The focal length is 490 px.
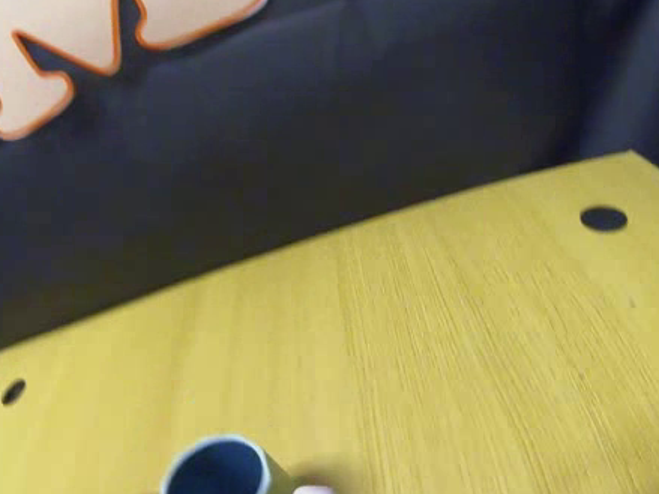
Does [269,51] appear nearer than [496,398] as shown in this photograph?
No

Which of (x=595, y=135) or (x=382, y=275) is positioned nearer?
(x=382, y=275)

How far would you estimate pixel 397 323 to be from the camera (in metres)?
0.436

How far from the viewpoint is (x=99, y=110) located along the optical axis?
0.512 metres

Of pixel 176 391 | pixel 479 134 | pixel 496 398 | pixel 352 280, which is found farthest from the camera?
pixel 479 134

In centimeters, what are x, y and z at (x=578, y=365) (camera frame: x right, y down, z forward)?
(19.2, 9.4, 32.2)

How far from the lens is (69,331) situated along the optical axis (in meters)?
0.664

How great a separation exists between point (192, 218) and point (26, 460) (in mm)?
406

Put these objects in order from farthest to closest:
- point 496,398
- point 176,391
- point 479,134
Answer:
point 479,134, point 176,391, point 496,398

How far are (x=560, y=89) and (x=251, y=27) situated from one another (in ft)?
1.295

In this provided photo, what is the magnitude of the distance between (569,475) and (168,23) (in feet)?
1.993

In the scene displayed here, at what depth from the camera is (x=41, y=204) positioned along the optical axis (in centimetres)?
56.2

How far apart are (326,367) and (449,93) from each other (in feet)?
1.294

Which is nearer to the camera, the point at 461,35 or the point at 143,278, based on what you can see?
the point at 461,35

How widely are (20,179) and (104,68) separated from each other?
0.200 meters

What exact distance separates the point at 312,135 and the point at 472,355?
34.7cm

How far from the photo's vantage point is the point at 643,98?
565 millimetres

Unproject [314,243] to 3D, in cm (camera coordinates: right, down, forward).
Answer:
(-1.9, -0.5, 61.7)

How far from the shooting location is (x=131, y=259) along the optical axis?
0.628 metres

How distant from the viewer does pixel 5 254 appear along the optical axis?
1.921 feet

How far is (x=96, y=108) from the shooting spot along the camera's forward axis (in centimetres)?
51.0

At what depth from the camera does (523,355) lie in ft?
1.155

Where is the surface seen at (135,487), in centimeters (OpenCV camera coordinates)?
(-17.8, 24.0, 36.0)
